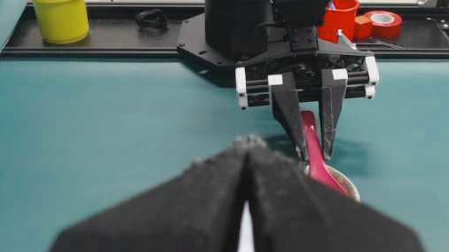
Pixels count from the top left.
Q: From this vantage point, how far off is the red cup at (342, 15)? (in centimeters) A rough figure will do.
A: 81 centimeters
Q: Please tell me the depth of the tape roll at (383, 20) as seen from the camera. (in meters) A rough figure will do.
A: 0.87 meters
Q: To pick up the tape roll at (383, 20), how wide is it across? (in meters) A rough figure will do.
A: 0.05 meters
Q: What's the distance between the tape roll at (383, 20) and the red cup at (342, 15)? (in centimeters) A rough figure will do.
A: 10 centimeters
